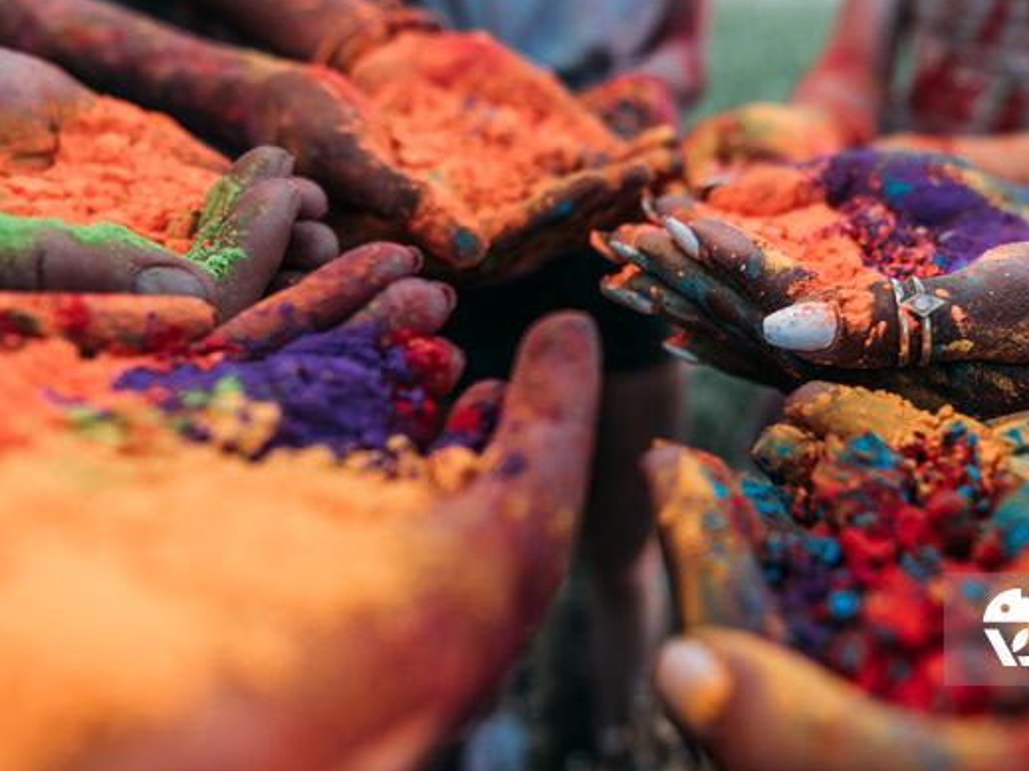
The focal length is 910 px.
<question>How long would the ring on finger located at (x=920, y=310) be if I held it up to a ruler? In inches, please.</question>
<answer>Somewhere around 0.8 in.</answer>
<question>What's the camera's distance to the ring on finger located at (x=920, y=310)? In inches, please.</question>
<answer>Roughly 8.1 in.</answer>
